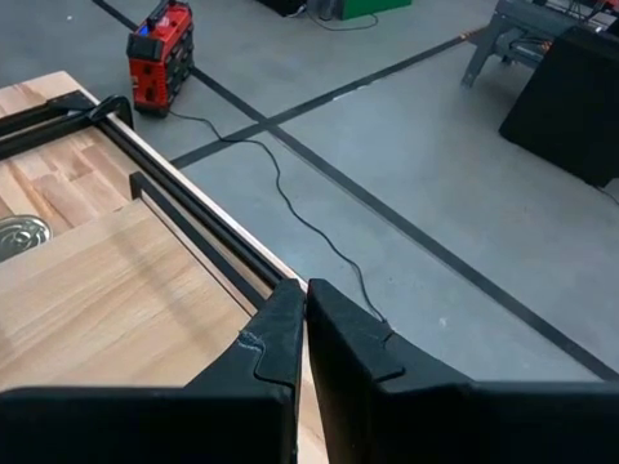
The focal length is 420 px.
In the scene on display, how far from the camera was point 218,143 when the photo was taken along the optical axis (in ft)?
6.73

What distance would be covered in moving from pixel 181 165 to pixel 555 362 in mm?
1681

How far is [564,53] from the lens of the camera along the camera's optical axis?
199.4 cm

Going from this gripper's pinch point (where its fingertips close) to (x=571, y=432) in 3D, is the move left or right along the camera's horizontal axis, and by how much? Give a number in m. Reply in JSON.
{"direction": "right", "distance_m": 0.022}

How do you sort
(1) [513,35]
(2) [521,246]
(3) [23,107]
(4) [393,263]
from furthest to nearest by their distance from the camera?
(1) [513,35]
(2) [521,246]
(4) [393,263]
(3) [23,107]

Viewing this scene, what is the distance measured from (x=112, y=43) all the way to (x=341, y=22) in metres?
1.70

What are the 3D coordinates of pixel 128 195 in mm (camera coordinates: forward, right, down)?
(594, -266, -54)

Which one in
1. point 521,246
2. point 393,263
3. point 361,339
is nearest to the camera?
point 361,339

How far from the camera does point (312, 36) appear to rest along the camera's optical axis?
3.01 meters

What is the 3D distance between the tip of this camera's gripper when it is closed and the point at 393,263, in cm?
165.9

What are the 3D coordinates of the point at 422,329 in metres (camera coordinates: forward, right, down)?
(1.550, 0.400, 0.348)

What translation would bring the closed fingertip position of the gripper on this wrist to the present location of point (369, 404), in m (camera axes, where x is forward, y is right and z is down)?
(-0.046, 0.009, 0.008)

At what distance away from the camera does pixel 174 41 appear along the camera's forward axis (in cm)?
194.7

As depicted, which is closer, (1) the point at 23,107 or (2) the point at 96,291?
(2) the point at 96,291

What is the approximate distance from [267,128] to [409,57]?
1398mm

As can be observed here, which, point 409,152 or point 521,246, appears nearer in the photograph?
point 521,246

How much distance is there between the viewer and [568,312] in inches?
67.34

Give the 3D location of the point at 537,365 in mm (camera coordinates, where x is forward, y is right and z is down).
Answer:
(1531, 786, 464)

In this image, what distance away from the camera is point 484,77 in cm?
290.1

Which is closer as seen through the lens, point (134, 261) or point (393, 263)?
point (134, 261)

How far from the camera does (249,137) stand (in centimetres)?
212.2

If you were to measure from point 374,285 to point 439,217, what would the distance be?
0.53 metres

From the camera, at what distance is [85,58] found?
2.31 m

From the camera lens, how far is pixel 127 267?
348mm

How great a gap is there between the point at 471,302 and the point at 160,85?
5.423 feet

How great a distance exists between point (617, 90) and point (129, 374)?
231.0cm

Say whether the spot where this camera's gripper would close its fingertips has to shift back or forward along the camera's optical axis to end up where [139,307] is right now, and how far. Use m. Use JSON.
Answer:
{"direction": "forward", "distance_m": 0.218}
